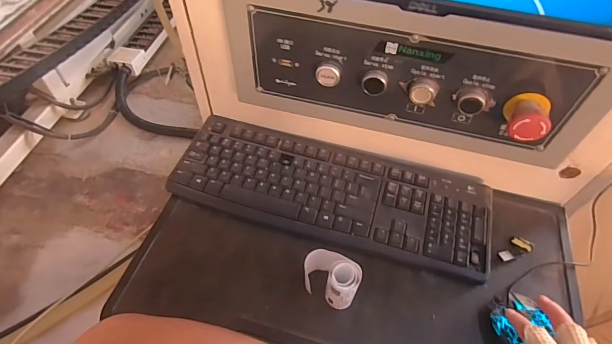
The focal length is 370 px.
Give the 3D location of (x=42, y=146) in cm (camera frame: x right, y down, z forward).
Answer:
(-130.7, -12.8, 184.8)

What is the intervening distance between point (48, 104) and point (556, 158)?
2137 millimetres

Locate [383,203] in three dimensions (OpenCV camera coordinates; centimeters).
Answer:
(10.6, 4.4, 50.9)

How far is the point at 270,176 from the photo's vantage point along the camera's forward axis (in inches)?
20.82

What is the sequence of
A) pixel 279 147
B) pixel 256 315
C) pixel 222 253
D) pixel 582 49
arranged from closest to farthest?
pixel 582 49, pixel 256 315, pixel 222 253, pixel 279 147

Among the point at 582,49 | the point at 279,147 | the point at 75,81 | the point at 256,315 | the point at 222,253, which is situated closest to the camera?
the point at 582,49

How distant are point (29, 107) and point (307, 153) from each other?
6.171 ft

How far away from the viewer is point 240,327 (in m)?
0.424

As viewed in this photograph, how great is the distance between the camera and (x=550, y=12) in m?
0.334

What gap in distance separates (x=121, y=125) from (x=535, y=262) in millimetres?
1973

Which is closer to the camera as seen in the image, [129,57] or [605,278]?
[605,278]

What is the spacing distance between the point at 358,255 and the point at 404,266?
6.0 cm

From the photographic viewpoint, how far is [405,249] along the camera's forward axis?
0.471 meters

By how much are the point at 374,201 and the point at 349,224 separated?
51 millimetres

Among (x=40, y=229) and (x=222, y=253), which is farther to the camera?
(x=40, y=229)

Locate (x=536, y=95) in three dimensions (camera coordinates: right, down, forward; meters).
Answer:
(0.244, -0.081, 0.396)

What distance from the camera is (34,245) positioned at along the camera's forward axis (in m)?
1.637

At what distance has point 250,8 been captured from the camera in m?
0.408

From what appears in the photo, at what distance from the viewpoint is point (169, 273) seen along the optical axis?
1.495 feet

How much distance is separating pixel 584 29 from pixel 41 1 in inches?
80.94

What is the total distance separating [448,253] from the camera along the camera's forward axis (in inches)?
18.39

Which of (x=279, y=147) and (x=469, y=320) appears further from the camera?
(x=279, y=147)

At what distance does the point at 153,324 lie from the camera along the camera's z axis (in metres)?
0.359
